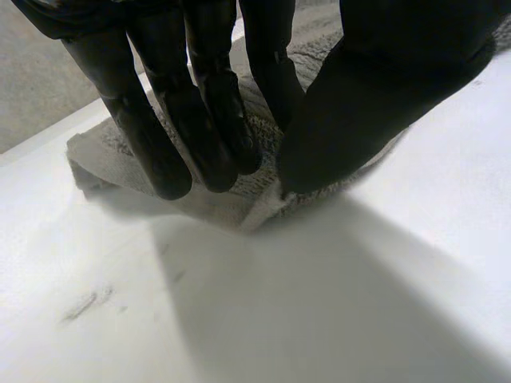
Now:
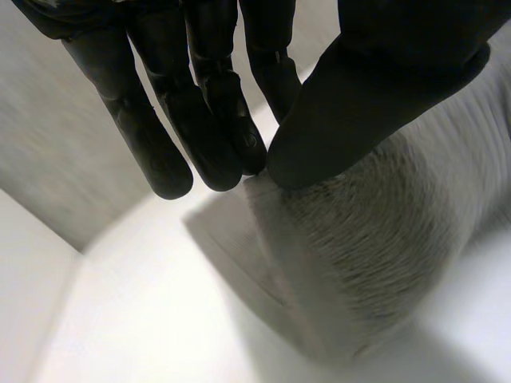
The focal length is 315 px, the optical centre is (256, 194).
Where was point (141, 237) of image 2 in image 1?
[26, 161]
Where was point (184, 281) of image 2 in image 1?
[47, 198]
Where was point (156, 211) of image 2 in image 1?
[51, 138]
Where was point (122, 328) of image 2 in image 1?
out of view
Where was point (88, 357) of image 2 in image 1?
out of view
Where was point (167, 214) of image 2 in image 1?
[60, 140]
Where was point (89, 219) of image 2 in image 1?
out of view
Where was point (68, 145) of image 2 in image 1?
out of view
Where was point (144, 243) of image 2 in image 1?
[26, 167]
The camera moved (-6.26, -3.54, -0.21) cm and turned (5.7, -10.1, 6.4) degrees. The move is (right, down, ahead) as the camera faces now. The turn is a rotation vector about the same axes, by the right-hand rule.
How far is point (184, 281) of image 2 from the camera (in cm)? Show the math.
In image 1: (47, 198)
Lens distortion: small
With the camera's turn undone = (47, 198) rotated by (-5.7, 10.1, -6.4) degrees = (121, 246)
Disparity in x = 121 - 184 = -63 px
Pixels from centre = 121 - 256 = -135 px
Depth = (focal length × move right - pixels from centre × move ahead) / disparity = (315 × (-6.26) - (-135) × (-0.21)) / (-63) = (-1971.9 - 28.35) / (-63) = -2000.25 / (-63) = 31.8 cm
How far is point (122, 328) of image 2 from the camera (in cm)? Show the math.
In image 1: out of view, so can't triangulate
Depth by eye ≈ 31.3 cm
